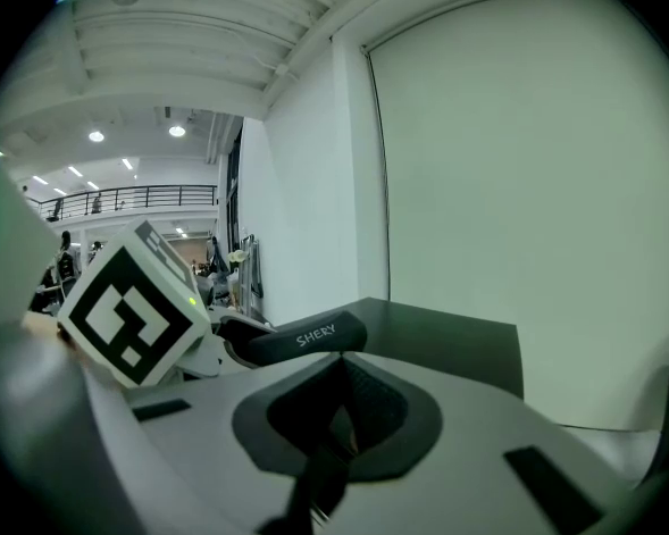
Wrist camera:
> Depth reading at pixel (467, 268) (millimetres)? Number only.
581
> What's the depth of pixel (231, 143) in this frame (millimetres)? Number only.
4034
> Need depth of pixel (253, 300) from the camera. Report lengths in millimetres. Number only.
2181
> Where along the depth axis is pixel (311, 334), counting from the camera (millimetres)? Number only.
177
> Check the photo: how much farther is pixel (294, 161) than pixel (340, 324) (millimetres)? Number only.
866
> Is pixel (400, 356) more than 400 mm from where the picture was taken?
no
